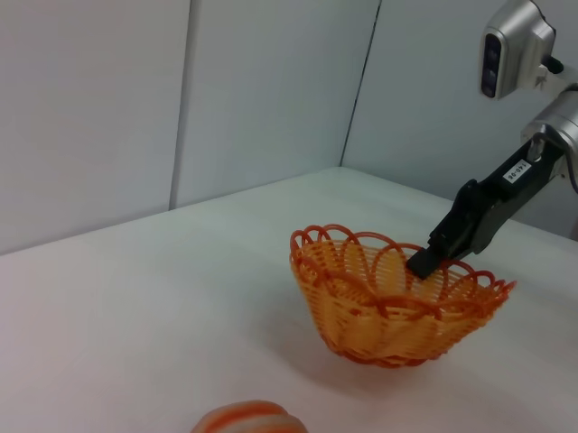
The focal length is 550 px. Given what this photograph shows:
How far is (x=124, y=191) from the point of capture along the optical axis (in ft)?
1.68

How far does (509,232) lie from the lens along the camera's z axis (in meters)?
0.72

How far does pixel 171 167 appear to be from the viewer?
21.83 inches

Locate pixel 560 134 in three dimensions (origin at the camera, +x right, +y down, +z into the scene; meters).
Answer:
(0.190, -0.058, 0.381)

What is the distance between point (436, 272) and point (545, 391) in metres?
0.11

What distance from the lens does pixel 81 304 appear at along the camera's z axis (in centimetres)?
38.0

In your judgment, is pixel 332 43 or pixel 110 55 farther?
pixel 332 43

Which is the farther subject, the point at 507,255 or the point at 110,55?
the point at 507,255

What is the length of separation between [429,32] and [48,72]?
1.839 feet

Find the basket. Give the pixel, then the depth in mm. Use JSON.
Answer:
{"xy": [397, 308], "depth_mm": 307}

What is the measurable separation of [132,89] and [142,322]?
0.695ft

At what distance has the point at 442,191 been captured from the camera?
83.5cm

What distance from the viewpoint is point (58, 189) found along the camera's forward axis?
0.45 m

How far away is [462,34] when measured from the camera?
767mm

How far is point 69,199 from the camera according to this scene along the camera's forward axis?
1.522 ft

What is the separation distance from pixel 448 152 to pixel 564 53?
0.19 meters

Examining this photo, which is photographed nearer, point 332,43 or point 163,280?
point 163,280

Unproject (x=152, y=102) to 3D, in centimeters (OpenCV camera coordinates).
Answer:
(-11.8, -10.6, 50.0)
